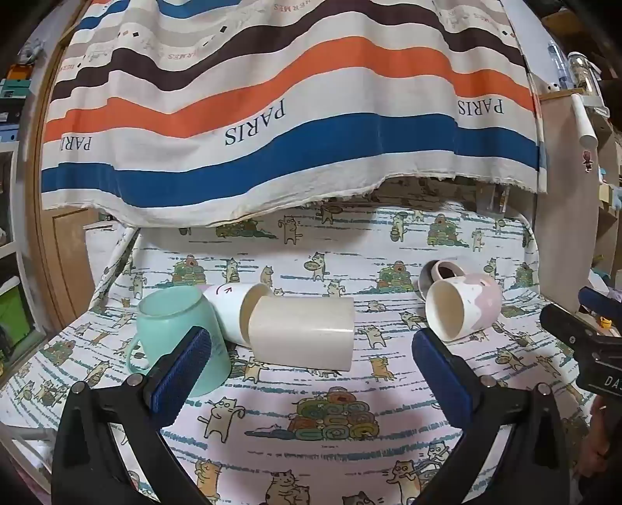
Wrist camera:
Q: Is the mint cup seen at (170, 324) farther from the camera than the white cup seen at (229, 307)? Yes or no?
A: No
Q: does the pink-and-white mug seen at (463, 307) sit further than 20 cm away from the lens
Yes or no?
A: Yes
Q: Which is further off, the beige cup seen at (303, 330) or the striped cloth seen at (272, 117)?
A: The striped cloth
